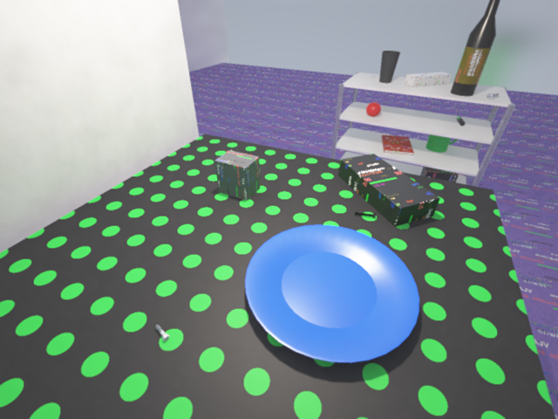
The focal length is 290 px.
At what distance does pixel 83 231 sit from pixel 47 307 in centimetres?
15.0

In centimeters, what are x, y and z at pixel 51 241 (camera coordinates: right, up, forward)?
(-36.0, -5.0, 46.6)

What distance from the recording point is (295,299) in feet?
1.229

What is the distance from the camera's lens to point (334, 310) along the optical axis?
0.363 meters

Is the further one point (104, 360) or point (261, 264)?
point (261, 264)

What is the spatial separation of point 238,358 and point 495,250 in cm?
41.5

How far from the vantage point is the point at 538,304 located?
1126 millimetres

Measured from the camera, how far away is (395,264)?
0.408 m

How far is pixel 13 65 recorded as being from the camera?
43.0cm

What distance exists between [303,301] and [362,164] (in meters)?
0.338

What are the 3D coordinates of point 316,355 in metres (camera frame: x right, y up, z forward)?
(0.038, -0.150, 0.302)

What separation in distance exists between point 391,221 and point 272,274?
0.237 meters

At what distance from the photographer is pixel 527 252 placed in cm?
135.4

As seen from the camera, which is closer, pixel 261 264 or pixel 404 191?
pixel 261 264

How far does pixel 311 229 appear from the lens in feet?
1.536

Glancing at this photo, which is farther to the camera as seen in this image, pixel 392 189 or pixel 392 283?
pixel 392 189

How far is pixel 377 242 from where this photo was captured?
442 millimetres
